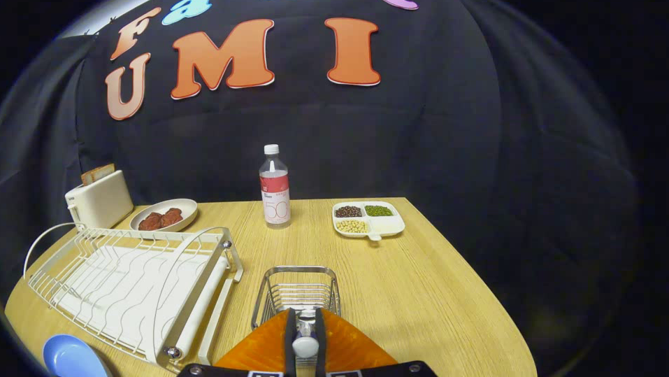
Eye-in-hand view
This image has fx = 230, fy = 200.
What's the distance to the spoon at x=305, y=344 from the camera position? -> approximately 8.5cm
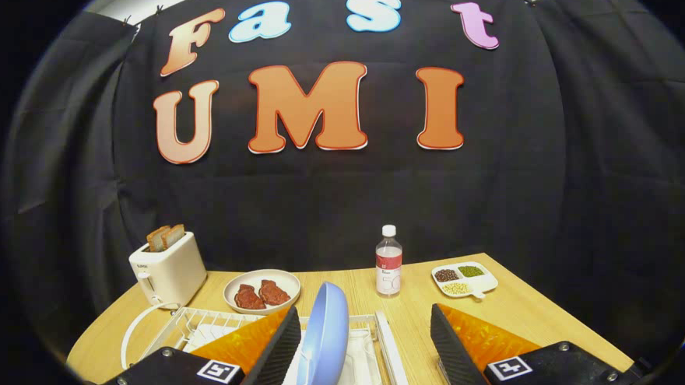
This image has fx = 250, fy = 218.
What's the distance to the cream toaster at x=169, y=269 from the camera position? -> approximately 44.3cm
